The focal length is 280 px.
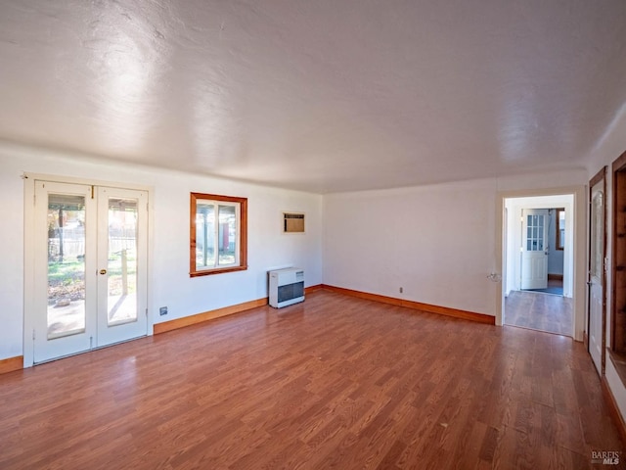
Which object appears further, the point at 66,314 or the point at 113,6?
the point at 66,314

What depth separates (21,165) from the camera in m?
3.04

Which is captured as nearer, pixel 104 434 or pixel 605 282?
pixel 104 434

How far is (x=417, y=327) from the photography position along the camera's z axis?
436 cm

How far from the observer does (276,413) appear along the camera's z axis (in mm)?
2318

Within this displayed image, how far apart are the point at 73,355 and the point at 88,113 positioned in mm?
2939

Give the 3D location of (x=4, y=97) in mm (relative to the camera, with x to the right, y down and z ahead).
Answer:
(-1974, -879, 1800)

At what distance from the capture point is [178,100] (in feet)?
6.10

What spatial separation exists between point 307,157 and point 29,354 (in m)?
3.79

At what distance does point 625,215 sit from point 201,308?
518cm

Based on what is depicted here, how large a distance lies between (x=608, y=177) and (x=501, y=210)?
1.93 metres

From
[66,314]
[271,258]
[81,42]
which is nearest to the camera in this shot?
[81,42]

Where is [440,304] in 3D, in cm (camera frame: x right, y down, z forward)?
(232, 125, 511)

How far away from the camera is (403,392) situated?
263 centimetres

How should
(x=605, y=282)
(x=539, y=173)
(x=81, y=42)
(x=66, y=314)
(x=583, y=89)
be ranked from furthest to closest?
(x=539, y=173) > (x=66, y=314) > (x=605, y=282) > (x=583, y=89) > (x=81, y=42)

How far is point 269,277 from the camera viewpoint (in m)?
5.64

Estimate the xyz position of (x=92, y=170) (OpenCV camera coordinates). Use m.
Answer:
(-2.74, -0.80, 3.50)

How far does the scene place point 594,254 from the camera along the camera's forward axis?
10.6 ft

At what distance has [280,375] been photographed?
2.92 m

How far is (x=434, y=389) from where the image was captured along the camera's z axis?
268cm

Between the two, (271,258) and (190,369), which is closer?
(190,369)

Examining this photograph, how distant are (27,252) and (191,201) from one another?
1980 mm

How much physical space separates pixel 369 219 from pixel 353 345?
3.08 metres
